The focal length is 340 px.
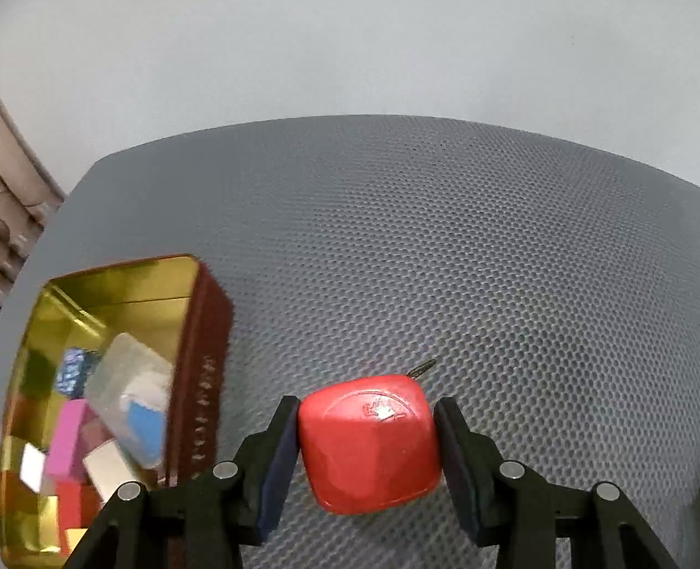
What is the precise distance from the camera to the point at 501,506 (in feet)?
0.19

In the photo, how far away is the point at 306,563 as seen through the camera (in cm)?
12.3

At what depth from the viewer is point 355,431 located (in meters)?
0.10

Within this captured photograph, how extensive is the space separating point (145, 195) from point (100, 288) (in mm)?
148

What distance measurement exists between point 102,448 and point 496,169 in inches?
13.43

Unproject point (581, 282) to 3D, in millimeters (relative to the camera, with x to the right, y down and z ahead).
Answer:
(154, -5, 191)

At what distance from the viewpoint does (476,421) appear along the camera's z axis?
15.4cm

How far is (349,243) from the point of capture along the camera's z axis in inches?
9.11

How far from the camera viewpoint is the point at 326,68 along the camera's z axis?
30.7 cm

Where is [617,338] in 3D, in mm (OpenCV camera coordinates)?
(169, 30, 166)

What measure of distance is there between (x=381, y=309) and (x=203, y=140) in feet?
1.04

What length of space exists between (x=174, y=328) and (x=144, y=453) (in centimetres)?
8.9

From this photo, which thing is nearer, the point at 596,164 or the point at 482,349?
the point at 482,349

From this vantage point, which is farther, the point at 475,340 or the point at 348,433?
the point at 475,340

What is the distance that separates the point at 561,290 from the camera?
189 mm

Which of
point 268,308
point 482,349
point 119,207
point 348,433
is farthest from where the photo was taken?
point 119,207

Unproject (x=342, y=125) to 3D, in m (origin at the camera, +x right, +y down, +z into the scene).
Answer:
(-0.009, -0.165, 0.327)

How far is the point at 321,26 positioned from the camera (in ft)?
0.87

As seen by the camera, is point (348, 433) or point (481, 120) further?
point (481, 120)

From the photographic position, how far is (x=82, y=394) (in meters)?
0.17

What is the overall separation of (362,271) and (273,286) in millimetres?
58

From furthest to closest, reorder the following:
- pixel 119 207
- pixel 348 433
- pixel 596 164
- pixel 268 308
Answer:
1. pixel 119 207
2. pixel 596 164
3. pixel 268 308
4. pixel 348 433

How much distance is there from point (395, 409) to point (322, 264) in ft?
0.46
